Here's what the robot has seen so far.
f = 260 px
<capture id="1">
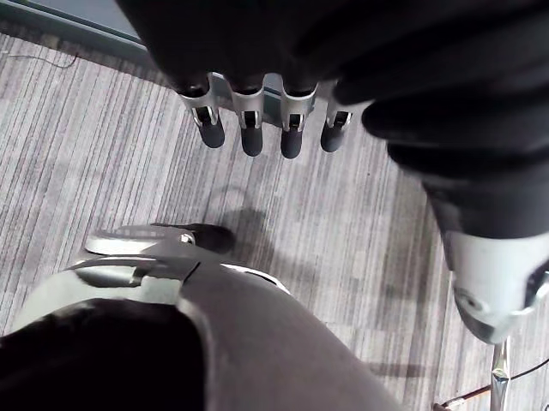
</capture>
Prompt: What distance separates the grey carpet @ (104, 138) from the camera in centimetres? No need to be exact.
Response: 53

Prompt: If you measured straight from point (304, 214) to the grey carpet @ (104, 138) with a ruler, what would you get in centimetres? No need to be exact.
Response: 46

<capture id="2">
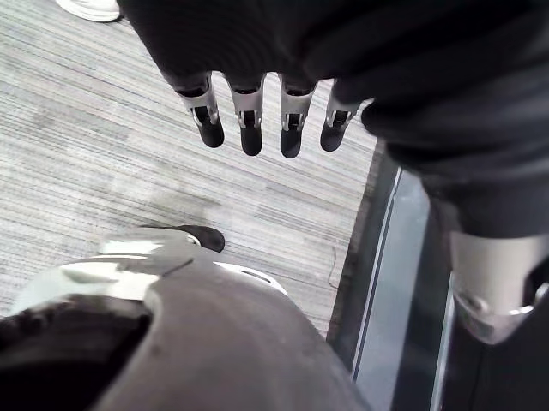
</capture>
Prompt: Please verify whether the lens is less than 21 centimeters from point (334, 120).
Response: yes

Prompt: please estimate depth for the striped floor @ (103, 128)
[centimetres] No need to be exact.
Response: 53

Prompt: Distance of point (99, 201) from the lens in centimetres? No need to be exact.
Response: 52

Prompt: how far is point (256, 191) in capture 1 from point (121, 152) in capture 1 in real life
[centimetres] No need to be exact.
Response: 29

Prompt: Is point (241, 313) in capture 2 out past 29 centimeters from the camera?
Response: no

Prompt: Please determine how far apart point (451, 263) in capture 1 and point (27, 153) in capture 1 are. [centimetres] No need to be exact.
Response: 68

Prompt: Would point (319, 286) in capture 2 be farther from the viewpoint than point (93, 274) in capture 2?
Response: yes

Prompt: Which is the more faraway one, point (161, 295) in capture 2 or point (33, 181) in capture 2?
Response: point (33, 181) in capture 2

